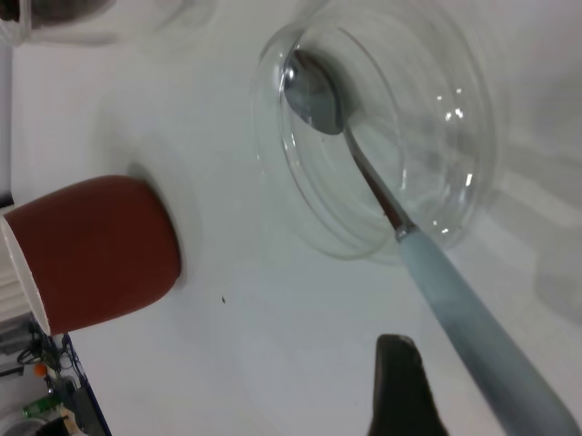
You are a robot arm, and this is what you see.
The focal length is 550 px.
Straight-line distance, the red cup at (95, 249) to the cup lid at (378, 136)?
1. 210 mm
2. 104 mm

1.

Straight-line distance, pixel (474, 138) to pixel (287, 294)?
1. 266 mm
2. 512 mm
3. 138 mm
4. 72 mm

3.

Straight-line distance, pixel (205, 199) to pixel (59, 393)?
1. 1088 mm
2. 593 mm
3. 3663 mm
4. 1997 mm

4.

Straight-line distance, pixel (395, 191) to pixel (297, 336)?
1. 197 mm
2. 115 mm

2.

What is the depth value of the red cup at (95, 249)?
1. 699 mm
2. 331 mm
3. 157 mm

2.

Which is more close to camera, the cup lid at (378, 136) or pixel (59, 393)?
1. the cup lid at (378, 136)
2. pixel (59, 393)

1.

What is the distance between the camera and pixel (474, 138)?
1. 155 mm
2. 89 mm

1.

